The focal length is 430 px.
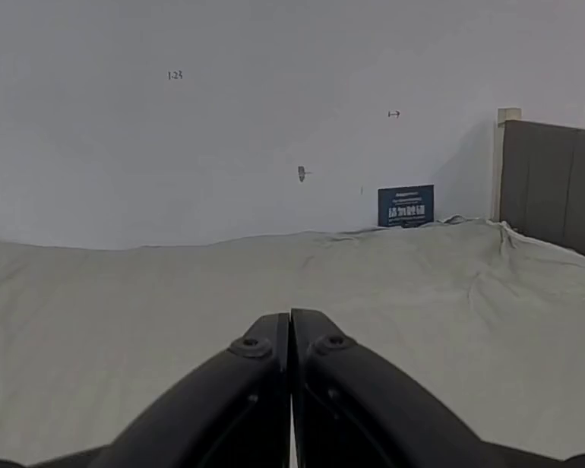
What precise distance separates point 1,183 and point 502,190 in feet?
4.827

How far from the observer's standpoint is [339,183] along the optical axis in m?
1.213

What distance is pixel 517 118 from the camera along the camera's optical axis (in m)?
1.111

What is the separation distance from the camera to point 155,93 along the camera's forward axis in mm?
1076

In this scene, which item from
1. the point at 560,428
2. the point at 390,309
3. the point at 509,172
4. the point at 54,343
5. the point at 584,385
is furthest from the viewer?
the point at 509,172

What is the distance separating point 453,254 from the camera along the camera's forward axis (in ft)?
3.180

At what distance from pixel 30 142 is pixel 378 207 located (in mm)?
1031

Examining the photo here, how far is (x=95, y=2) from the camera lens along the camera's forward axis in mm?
971

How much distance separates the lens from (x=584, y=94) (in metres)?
1.212

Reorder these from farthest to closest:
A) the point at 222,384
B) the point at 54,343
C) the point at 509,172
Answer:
the point at 509,172, the point at 54,343, the point at 222,384

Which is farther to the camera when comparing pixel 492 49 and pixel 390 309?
pixel 492 49

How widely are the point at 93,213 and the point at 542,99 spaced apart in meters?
1.435

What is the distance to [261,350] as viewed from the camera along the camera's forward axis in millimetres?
94

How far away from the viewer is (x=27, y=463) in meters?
0.419

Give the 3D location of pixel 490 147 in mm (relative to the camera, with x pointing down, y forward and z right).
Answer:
(-247, 1231, 615)

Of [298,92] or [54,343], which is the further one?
[298,92]

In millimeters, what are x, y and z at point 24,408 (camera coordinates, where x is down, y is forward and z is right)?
(262, 506, -361)

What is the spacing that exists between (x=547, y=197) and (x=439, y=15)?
605mm

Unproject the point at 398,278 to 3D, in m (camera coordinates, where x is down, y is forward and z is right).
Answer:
(0.099, 0.899, 0.221)

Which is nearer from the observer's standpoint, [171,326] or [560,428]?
[560,428]

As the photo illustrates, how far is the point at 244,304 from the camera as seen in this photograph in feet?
2.730

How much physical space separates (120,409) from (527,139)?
3.502 ft

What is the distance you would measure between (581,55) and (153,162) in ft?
4.681
